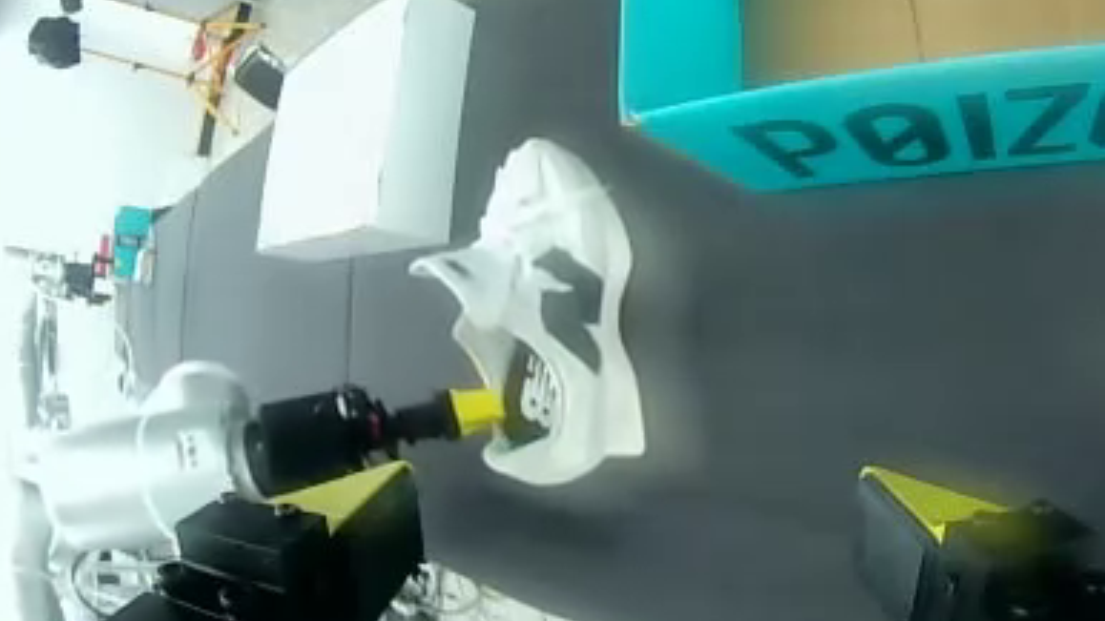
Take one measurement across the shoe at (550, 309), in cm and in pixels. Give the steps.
Physical size: about 14.3 cm
Endpoints: (461, 345), (629, 279)
Size in pixels = sqrt((629 - 461)^2 + (345 - 279)^2) = 180 px
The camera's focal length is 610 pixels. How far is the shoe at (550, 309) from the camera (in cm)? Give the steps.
Distance = focal length * physical size / size in pixels = 610 * 14.3 / 180 = 48.5 cm
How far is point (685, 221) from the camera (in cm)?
47.1
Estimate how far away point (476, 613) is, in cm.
162.2
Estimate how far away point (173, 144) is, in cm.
362.3
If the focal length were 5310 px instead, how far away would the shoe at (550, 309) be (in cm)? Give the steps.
Distance = focal length * physical size / size in pixels = 5310 * 14.3 / 180 = 421.9 cm
